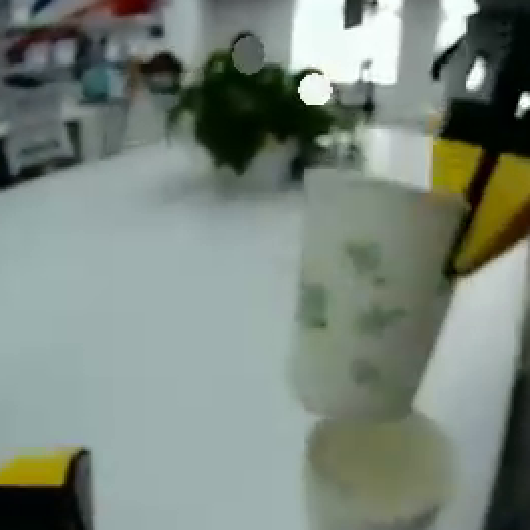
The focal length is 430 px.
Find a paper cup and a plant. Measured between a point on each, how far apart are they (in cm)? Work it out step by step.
Paper cup: pixel (377, 236), depth ≈ 13.5 cm
Plant: pixel (242, 111), depth ≈ 75.3 cm
Gap across the image ≈ 32.2 cm
Depth gap = 75.3 - 13.5 = 61.8 cm
Straight-line distance = √(gap across the image² + depth gap²) = √(32.2² + 61.8²) = 69.7 cm
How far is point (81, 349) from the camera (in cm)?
39.8
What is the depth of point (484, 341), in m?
0.458
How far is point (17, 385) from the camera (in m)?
0.334
